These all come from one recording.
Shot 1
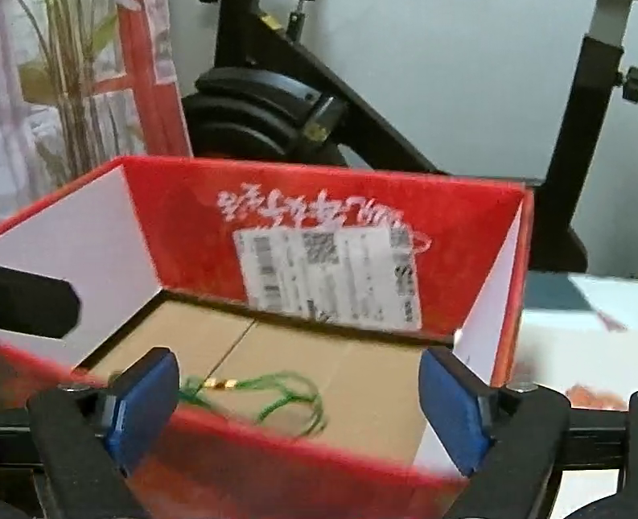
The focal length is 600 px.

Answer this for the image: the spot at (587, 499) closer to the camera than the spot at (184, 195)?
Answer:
Yes.
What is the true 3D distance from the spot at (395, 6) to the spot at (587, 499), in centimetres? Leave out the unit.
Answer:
101.0
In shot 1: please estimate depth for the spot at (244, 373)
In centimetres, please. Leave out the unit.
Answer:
39.3
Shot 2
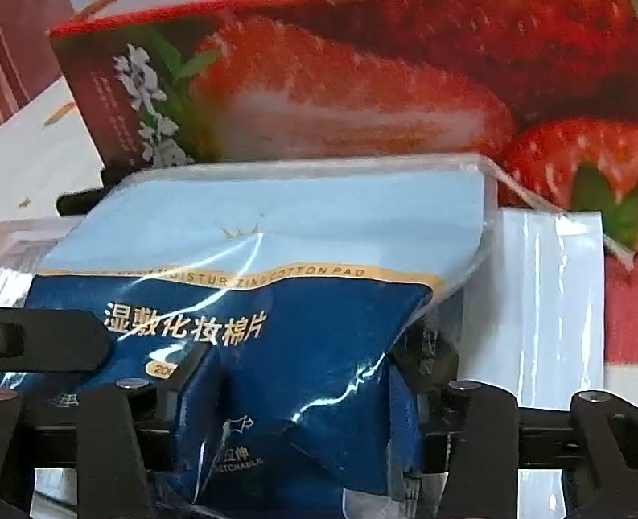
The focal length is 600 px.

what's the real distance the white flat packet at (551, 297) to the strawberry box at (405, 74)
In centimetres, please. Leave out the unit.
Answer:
10.3
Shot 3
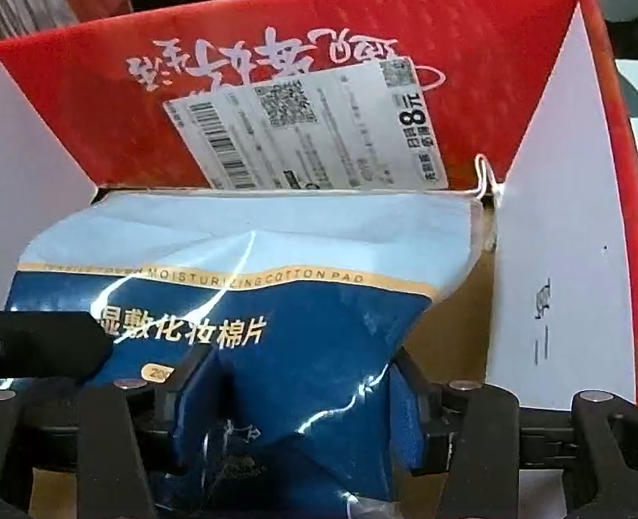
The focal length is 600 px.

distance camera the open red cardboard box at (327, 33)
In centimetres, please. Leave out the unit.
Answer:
23.1
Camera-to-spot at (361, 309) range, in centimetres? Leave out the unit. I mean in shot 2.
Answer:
14.4
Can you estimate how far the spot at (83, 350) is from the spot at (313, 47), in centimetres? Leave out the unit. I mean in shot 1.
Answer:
94.5
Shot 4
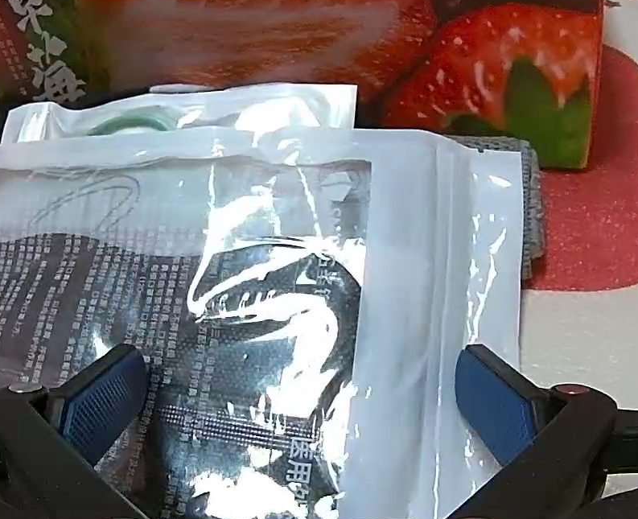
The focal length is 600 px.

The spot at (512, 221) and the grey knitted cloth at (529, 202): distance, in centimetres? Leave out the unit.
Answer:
1.3
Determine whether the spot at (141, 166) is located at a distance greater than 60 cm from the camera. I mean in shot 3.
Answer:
No.
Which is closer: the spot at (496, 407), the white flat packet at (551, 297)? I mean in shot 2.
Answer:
spot at (496, 407)
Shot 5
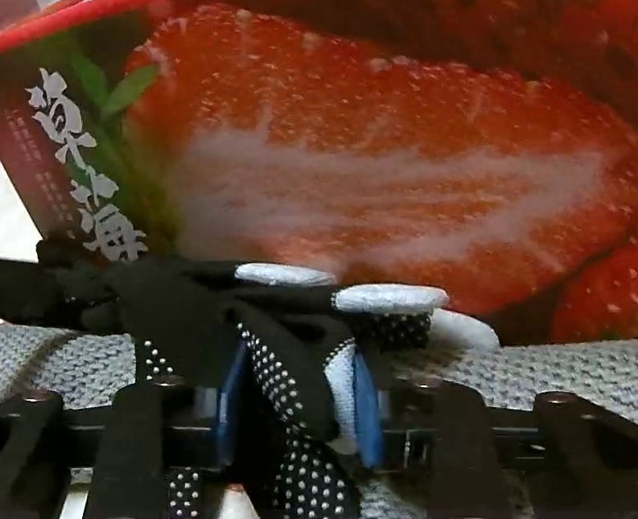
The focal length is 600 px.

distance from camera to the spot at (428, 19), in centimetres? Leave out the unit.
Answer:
11.7
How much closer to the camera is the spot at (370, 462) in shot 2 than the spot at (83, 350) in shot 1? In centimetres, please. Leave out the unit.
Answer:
26.4
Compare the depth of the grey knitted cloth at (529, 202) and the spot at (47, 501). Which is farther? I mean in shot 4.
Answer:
grey knitted cloth at (529, 202)
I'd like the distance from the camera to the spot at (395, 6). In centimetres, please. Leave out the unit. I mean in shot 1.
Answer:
107.9
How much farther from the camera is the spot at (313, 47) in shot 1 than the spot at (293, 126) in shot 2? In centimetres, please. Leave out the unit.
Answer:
91.5
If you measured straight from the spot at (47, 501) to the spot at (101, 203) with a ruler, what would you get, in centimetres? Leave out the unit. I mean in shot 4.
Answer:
13.1
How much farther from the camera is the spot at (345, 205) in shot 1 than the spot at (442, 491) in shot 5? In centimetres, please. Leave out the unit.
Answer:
30.6
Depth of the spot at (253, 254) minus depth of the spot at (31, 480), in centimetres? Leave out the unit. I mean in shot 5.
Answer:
11.9
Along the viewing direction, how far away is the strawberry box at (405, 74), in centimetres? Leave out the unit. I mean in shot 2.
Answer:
22.6
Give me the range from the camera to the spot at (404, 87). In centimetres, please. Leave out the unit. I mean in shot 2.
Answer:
23.1
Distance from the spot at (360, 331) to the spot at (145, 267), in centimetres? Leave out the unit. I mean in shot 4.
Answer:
6.3
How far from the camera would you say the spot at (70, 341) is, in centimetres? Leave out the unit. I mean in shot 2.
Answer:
15.3
